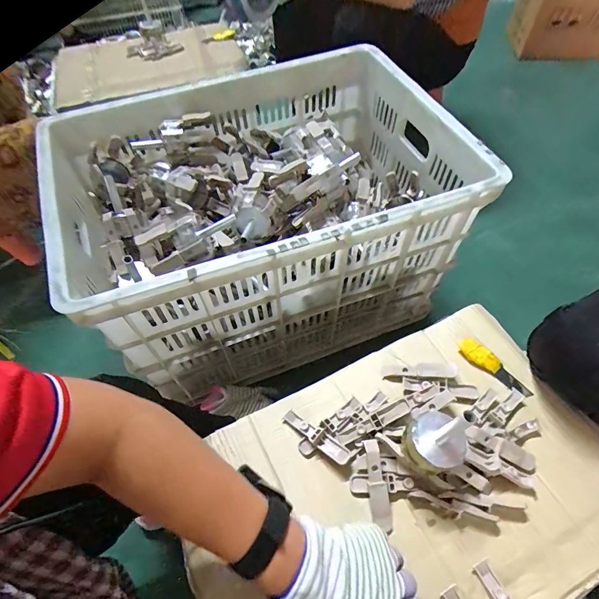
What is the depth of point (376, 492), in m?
0.419
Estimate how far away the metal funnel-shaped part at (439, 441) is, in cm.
38.9
